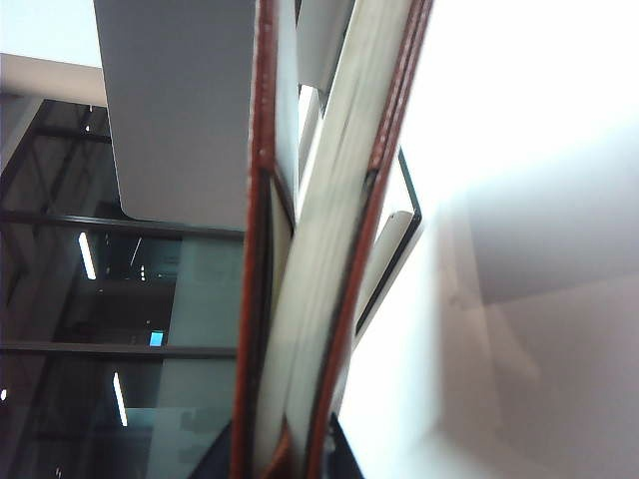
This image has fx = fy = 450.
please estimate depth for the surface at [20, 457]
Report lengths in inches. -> roughly 107.1 in
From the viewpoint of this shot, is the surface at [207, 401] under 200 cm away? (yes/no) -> no
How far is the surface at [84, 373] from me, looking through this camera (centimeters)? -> roughly 304.3 cm
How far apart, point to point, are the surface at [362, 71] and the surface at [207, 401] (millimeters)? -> roughly 3251 mm
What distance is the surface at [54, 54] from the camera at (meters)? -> roughly 2.922 m
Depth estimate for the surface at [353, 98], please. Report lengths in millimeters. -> roughly 77 mm
